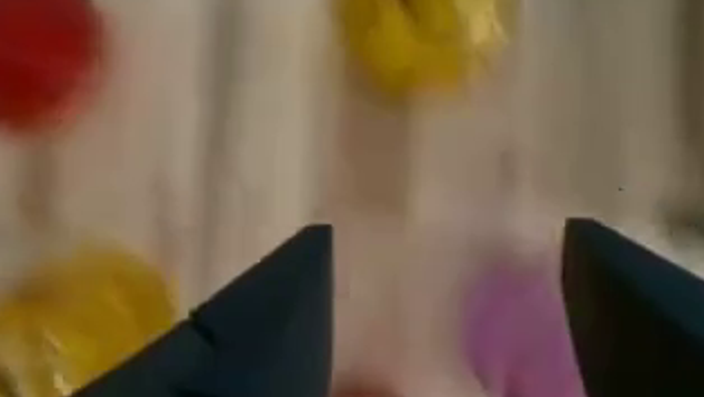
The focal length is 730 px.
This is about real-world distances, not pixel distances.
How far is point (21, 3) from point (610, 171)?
23.6 cm

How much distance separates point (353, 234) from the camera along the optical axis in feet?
0.996

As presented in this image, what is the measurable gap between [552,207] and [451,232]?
0.044 meters

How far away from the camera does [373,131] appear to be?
30.1cm

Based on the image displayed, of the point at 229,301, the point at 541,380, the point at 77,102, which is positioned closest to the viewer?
the point at 229,301

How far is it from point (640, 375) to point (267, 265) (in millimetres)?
44

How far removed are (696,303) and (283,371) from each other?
0.143ft

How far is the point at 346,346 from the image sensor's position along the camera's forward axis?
0.307 meters

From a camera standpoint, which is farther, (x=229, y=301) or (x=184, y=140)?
(x=184, y=140)

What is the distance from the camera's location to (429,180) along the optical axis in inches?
11.91

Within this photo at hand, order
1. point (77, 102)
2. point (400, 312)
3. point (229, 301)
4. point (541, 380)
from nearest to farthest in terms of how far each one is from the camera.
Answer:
point (229, 301) → point (541, 380) → point (77, 102) → point (400, 312)

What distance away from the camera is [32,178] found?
0.984ft

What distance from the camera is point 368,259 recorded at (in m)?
0.304

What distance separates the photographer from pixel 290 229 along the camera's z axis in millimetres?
303

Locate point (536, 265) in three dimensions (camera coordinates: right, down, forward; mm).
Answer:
(74, 26, 292)

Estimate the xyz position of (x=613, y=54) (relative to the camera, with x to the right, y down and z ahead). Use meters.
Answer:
(0.111, -0.061, 0.300)

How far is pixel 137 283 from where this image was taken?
297 millimetres

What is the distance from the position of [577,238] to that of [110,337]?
0.635 feet

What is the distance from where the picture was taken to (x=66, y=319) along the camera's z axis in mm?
239

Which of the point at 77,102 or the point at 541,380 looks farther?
the point at 77,102

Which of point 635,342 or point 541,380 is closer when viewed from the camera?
point 635,342

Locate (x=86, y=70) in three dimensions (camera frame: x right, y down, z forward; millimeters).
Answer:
(-101, -49, 279)

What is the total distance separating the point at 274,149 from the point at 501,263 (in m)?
0.105
